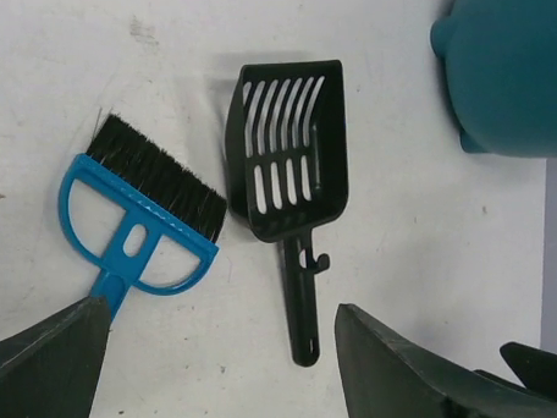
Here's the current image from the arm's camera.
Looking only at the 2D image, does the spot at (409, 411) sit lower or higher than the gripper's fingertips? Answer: Lower.
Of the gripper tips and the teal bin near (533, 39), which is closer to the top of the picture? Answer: The teal bin near (533, 39).
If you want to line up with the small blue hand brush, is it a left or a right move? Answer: Left.
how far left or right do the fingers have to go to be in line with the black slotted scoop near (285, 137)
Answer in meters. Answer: Right 0.038 m.
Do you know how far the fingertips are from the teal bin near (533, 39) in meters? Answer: 0.399 m.
